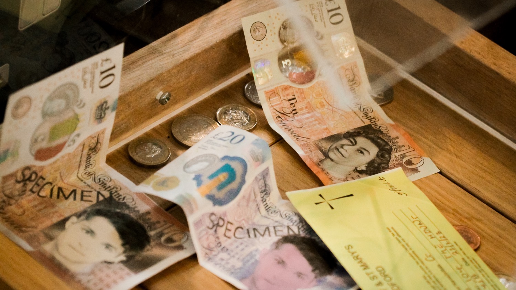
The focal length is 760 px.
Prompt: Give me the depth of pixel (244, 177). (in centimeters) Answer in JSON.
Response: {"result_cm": 40.1}

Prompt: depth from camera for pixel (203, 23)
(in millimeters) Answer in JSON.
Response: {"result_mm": 460}

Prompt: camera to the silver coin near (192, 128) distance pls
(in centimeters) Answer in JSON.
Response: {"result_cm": 43.7}

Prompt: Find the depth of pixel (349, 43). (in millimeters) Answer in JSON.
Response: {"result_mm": 496}

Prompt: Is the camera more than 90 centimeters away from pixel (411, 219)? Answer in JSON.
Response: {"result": false}

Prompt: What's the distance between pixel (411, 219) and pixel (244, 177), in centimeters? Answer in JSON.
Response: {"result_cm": 9.4}

